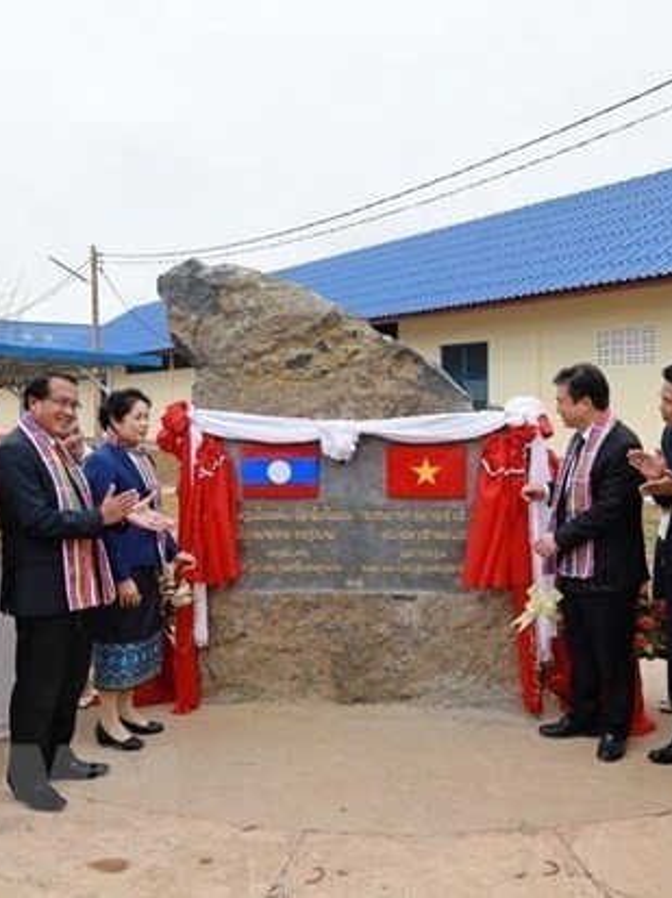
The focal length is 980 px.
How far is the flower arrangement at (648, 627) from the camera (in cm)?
461.7
